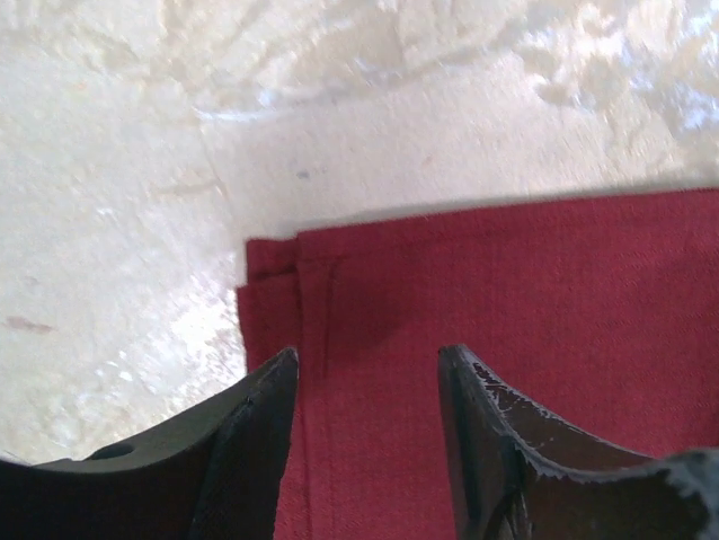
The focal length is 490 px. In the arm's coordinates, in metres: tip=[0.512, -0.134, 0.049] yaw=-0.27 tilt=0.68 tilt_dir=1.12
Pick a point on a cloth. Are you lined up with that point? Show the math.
Cloth: pixel (660, 309)
Going straight down, the gripper lands at: (367, 332)
Error right in the picture ~ 0.119 m
Error up in the picture ~ 0.004 m
Picture right, in the arm's axes = (cos(yaw), sin(yaw)) = (cos(-0.27), sin(-0.27)) = (0.964, -0.267)
Picture up, in the arm's axes = (-sin(yaw), cos(yaw)) = (0.267, 0.964)
Move = error right * picture right + error up * picture up = 0.119 * (0.964, -0.267) + 0.004 * (0.267, 0.964) = (0.116, -0.028) m
Goal = tip + move = (0.512, -0.134) + (0.116, -0.028) = (0.628, -0.162) m
Distance to move = sqrt(0.116**2 + (-0.028)**2) = 0.119 m
Lined up (within 0.02 m)? 0.119 >= 0.02, so no
